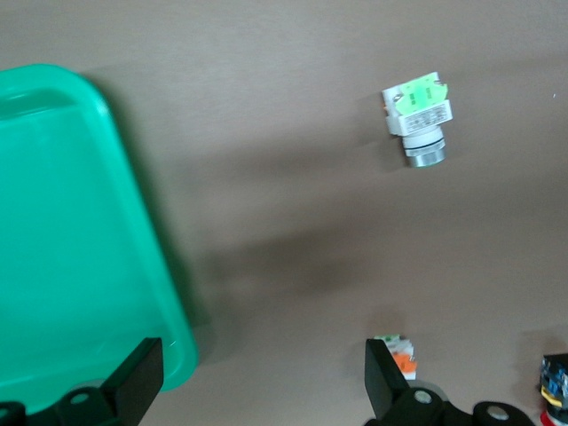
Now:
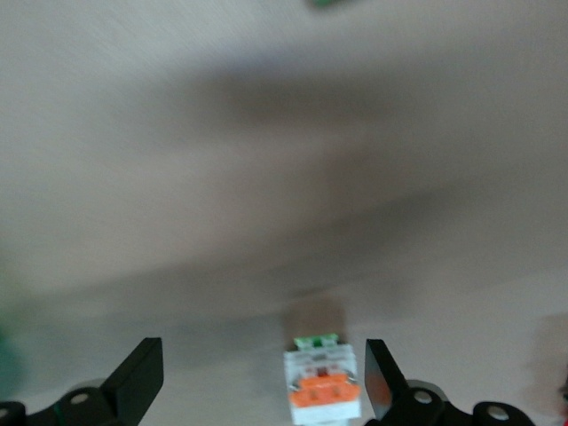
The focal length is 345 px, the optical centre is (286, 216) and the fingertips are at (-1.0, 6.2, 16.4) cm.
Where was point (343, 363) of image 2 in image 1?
[407, 349]
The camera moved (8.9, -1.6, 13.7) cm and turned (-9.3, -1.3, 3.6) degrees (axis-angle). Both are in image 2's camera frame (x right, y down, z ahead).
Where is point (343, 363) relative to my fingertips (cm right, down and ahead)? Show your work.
In image 1: (407, 349)
Lens distortion: small
Corrected for the turn = (407, 349) rotated by (9.3, 1.3, -3.6) degrees = (416, 281)
Parallax in y = 281 - 363 = -82 px
Pixels from centre = 281 - 216 = 65 px
Depth = (focal length * move down - pixels from centre * move ahead) / parallax = (345 * (-1.6) - 65 * 13.7) / (-82) = (-552 - 890.5) / (-82) = -1442.5 / (-82) = 17.6 cm
Right of the camera = (x - centre x) * depth / focal length = (343 - 286) * 17.6 / 345 = 2.9 cm
Down from the camera = (y - centre y) * depth / focal length = (363 - 216) * 17.6 / 345 = 7.5 cm
From the fingertips = (right, down, depth) - fingertips = (2.9, 7.5, 17.6) - (-1.0, 6.2, 16.4) = (3.9, 1.3, 1.2) cm
Between the fingers? maybe
